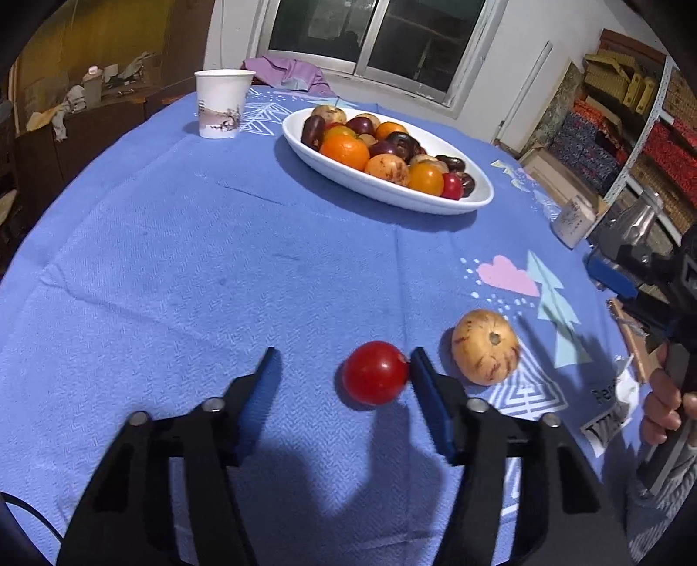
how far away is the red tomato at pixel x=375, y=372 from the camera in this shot Depth: 10.5 cm.
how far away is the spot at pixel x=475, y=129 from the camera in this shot Depth: 123.5 cm.
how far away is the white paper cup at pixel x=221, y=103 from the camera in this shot Depth: 22.2 cm.
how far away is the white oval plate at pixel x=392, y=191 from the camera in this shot Depth: 19.5 cm.
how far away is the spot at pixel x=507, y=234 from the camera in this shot Depth: 28.5 cm.
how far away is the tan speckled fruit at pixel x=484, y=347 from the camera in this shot Depth: 12.9 cm.
